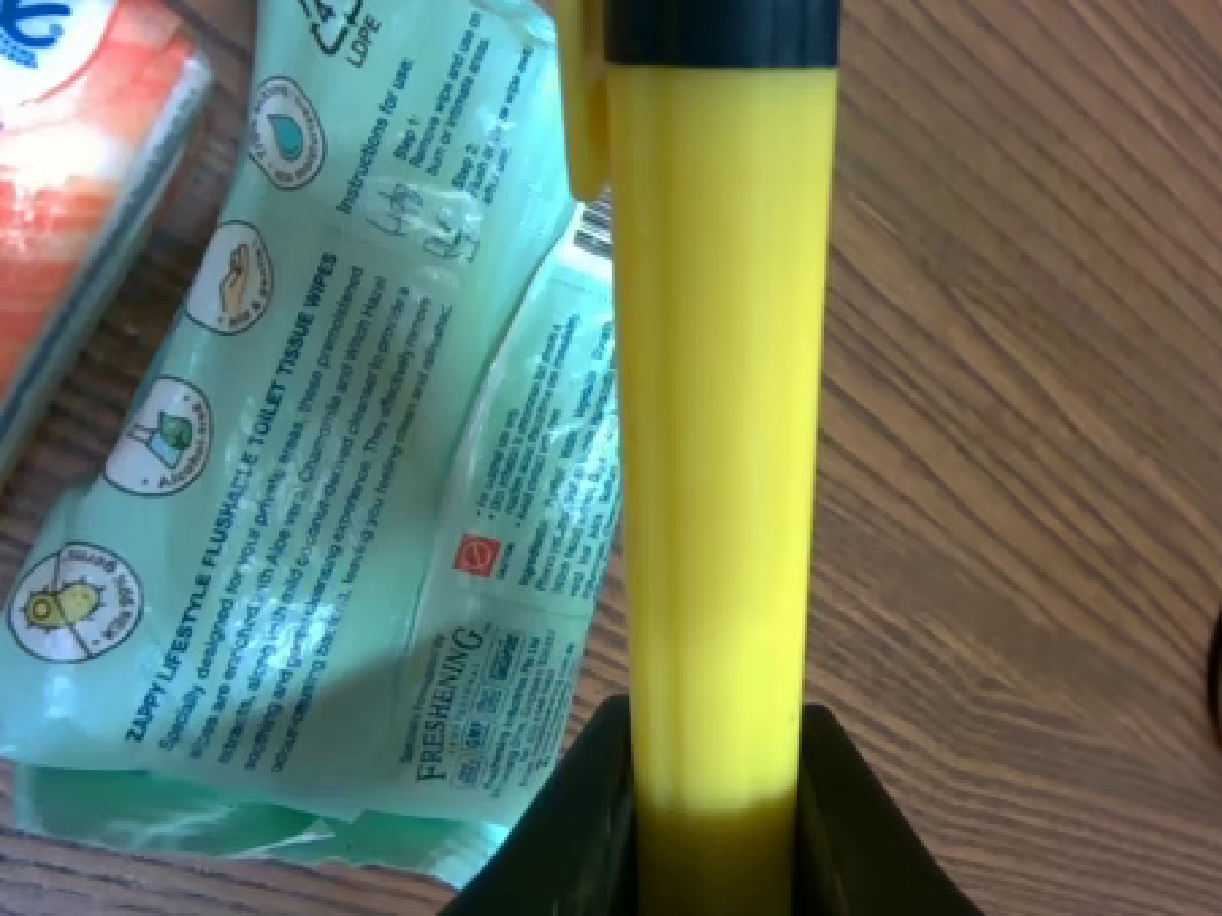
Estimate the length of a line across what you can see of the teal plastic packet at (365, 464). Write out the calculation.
Real size ≈ 11.6 cm
Endpoints: (211, 851), (544, 18)
Apparent size = sqrt((544 - 211)^2 + (851 - 18)^2) = 897 px
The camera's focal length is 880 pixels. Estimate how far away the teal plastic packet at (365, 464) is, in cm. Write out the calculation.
Distance from the camera = focal length * real size / apparent size = 880 * 11.6 / 897 = 11.4 cm
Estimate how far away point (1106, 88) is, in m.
0.221
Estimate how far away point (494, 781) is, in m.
0.124
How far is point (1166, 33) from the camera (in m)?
0.234
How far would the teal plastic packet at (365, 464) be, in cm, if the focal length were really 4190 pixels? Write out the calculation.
Distance from the camera = focal length * real size / apparent size = 4190 * 11.6 / 897 = 54.2 cm
